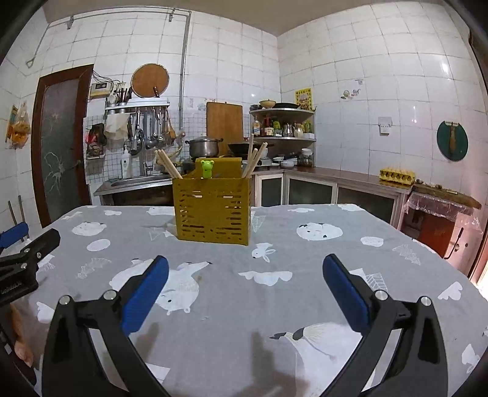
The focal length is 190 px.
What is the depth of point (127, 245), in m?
0.332
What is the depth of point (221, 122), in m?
1.828
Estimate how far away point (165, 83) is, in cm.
140.5
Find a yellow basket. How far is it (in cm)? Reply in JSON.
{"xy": [212, 210], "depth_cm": 35.7}
